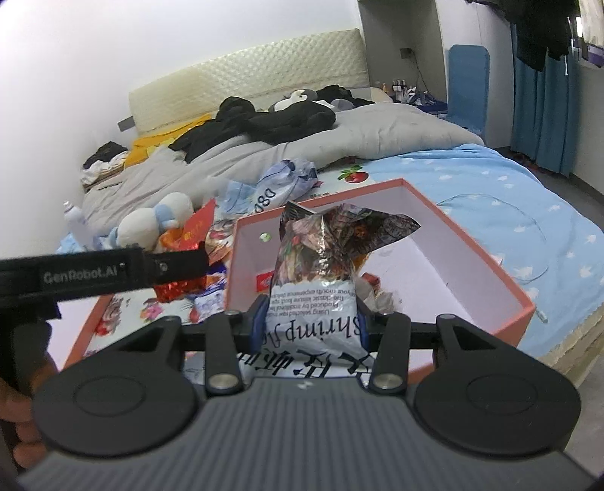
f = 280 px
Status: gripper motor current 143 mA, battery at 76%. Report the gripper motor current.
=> 143 mA
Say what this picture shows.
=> A black gripper holds a snack bag printed with the word shrimp over an open pink and white box in a bedroom.
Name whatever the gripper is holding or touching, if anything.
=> A shrimp snack bag
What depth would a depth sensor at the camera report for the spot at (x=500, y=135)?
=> Maybe 1.816 m.
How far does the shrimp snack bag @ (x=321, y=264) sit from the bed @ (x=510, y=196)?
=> Roughly 0.657 m.
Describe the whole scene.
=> In a bedroom with white walls, a black gripper holds up a snack bag in front of an open white box with pink edges. Other packages and a white and blue plush toy lie beside the box. Behind it is an unmade bed with grey bedding, dark clothes and a cream padded headboard, with blue curtains at the right.
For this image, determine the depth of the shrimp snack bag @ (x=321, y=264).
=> That's 0.120 m.
